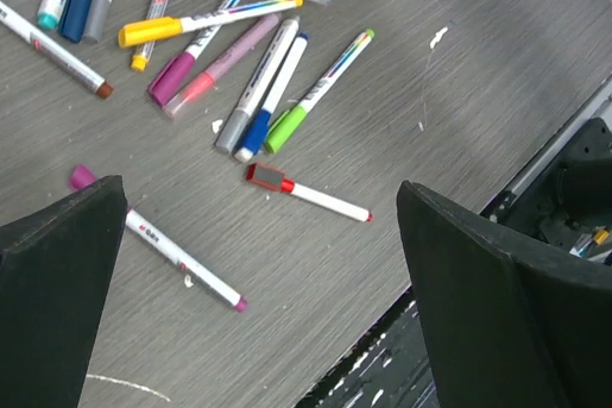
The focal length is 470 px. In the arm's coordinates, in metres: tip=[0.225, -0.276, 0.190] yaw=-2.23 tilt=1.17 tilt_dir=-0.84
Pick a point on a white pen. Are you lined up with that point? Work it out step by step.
White pen: pixel (232, 131)
Spot straight below the gripper: (157, 222)
Offset right in the picture ≈ 0.044 m
Offset up in the picture ≈ 0.064 m
Picture right, in the arm's axes = (cos(yaw), sin(yaw)) = (cos(-2.23), sin(-2.23)) = (-0.612, -0.790)
Picture up, in the arm's axes = (-sin(yaw), cos(yaw)) = (0.790, -0.612)
Move = offset right * picture right + offset up * picture up = 0.044 * (-0.612, -0.790) + 0.064 * (0.790, -0.612) = (0.024, -0.074) m
New position = tip + move = (0.225, -0.276) + (0.024, -0.074) = (0.249, -0.350) m
Distance to move = sqrt(0.024^2 + (-0.074)^2) = 0.078 m
Lined up (within 0.02 m)? 0.078 >= 0.02, so no
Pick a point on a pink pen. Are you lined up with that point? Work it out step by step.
Pink pen: pixel (258, 32)
Spot straight below the gripper: (157, 222)
Offset right in the picture ≈ 0.061 m
Offset up in the picture ≈ 0.140 m
Picture right, in the arm's axes = (cos(yaw), sin(yaw)) = (cos(-2.23), sin(-2.23)) = (-0.612, -0.790)
Picture up, in the arm's axes = (-sin(yaw), cos(yaw)) = (0.790, -0.612)
Move = offset right * picture right + offset up * picture up = 0.061 * (-0.612, -0.790) + 0.140 * (0.790, -0.612) = (0.073, -0.134) m
New position = tip + move = (0.225, -0.276) + (0.073, -0.134) = (0.298, -0.410) m
Distance to move = sqrt(0.073^2 + (-0.134)^2) = 0.153 m
Lined up (within 0.02 m)? 0.153 >= 0.02, so no
